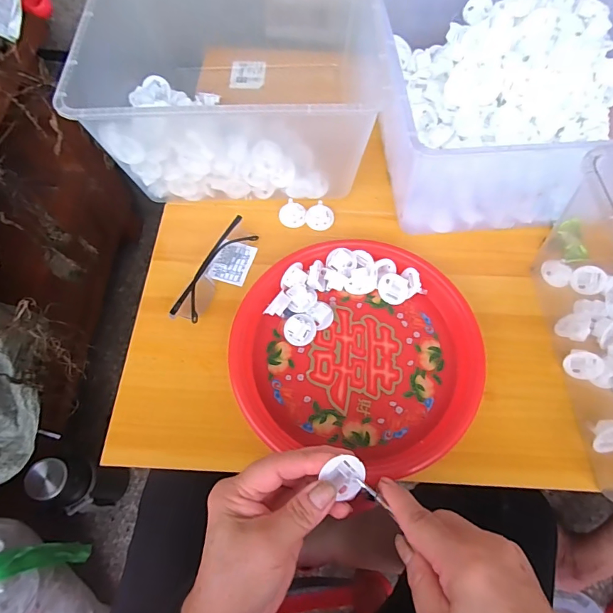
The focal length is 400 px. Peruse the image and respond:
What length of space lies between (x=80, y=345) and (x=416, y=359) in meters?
0.625

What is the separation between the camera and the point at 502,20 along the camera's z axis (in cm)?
47.5

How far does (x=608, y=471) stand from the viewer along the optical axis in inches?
14.13

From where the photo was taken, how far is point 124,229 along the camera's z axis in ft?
3.294

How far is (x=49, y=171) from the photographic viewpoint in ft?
2.603

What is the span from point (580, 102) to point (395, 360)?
0.365 metres

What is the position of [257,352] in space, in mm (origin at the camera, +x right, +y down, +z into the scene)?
(-48, 47, 402)

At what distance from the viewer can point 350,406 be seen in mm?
383

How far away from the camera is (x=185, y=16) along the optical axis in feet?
2.026

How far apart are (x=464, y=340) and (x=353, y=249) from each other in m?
0.147

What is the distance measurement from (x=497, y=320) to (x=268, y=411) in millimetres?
258

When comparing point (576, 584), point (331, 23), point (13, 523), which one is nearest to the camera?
point (13, 523)

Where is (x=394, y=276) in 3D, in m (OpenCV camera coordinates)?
(0.093, -0.029, 0.424)

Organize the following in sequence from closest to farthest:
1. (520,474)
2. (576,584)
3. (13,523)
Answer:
1. (520,474)
2. (13,523)
3. (576,584)

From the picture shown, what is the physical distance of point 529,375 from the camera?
0.398m

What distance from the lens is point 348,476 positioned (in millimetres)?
275

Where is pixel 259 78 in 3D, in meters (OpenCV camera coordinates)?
(-0.065, -0.324, 0.595)

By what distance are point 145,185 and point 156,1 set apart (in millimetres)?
301

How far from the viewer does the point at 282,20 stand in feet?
2.120

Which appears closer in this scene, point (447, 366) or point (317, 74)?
point (447, 366)

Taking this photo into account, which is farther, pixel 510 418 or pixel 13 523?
pixel 13 523

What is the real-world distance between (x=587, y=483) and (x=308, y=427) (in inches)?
10.15
